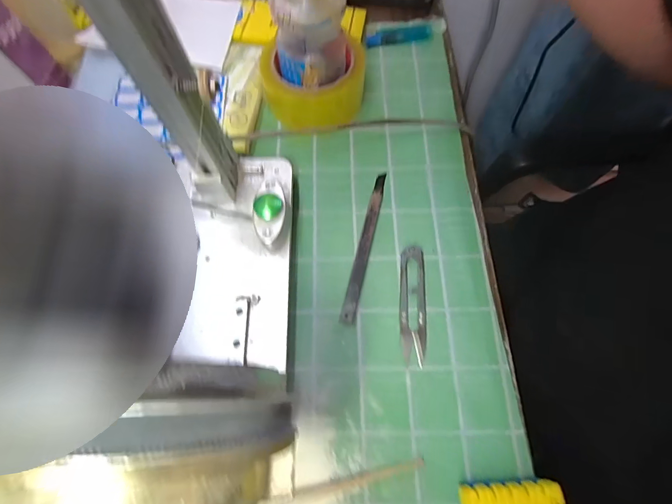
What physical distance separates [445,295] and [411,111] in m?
0.203

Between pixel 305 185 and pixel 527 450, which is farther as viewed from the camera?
pixel 305 185

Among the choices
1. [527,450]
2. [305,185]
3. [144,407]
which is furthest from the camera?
[305,185]

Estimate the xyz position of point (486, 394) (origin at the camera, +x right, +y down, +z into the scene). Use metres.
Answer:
(0.121, 0.115, 0.290)

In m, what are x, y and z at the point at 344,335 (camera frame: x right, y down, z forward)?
(0.007, 0.071, 0.303)

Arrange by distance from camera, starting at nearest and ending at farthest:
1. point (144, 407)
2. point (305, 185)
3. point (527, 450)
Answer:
1. point (144, 407)
2. point (527, 450)
3. point (305, 185)

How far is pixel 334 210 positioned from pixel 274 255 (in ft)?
0.249

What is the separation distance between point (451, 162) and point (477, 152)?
0.404 m

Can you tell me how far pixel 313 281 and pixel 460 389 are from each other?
15.1cm

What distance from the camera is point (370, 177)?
1.177ft

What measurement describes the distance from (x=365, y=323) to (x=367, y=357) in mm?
28

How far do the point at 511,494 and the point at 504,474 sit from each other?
0.085ft

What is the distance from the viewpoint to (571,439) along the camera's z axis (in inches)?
13.72

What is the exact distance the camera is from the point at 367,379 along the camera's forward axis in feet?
0.957

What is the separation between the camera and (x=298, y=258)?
1.078ft

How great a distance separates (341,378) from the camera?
292 millimetres

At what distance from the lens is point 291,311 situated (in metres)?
0.310

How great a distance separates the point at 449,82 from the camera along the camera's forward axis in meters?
0.394

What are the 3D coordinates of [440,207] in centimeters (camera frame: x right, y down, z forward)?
(10.0, -4.3, 34.6)

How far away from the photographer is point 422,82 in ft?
1.276

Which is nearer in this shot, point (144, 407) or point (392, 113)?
point (144, 407)

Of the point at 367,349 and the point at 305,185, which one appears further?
the point at 305,185

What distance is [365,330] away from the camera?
0.305m
